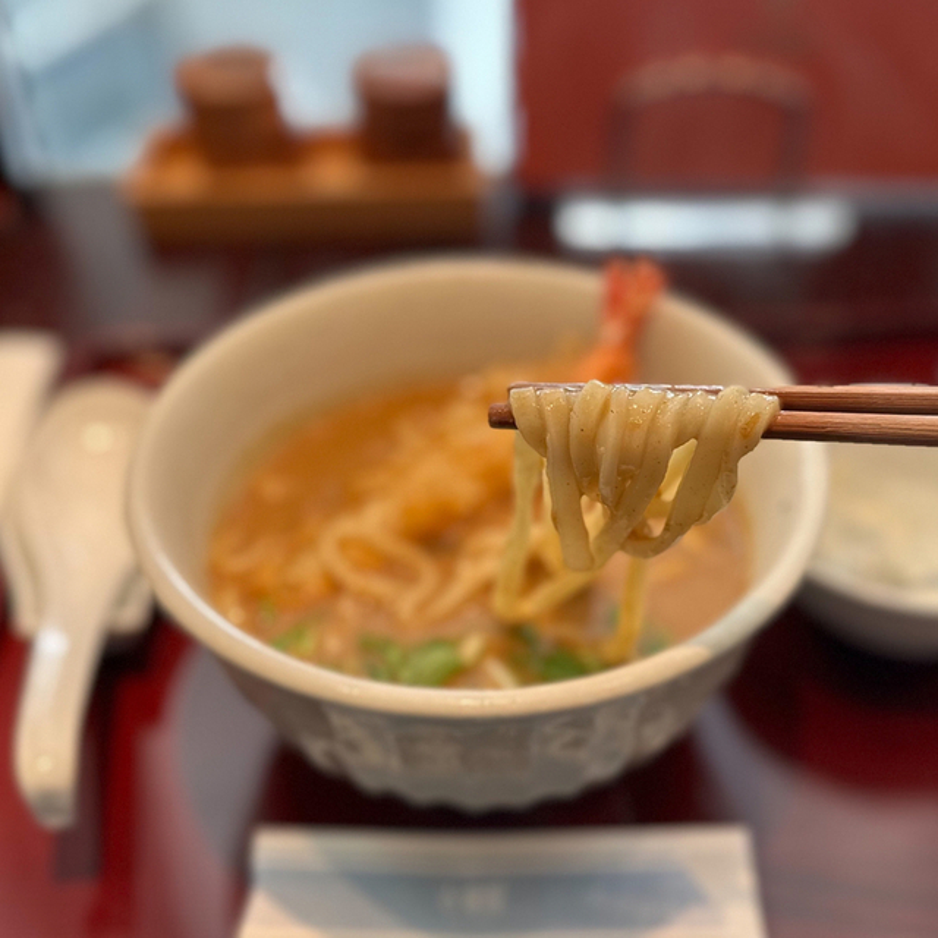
Q1. What would a ruler say the wooden tray is, lengthwise?
A1. 15.0 cm

Q2. Looking at this photo, what's the depth of the white plastic spoon?
A2. 42.1 cm

